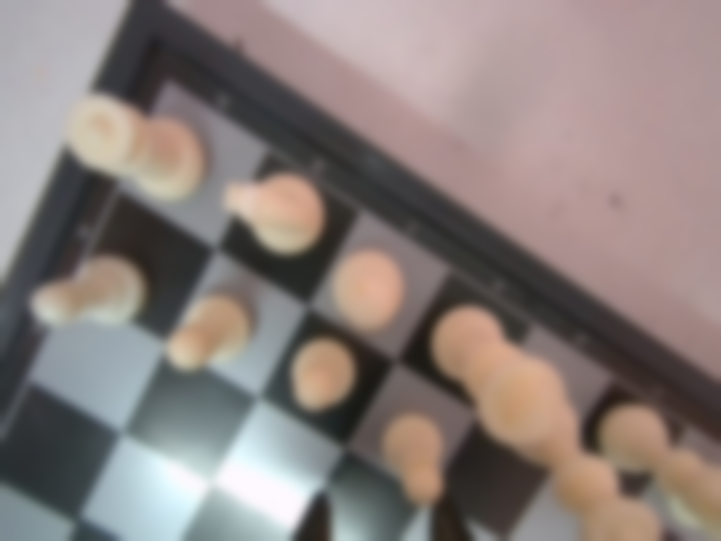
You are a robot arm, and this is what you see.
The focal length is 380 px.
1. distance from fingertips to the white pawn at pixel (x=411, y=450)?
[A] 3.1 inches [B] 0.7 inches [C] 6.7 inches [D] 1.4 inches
B
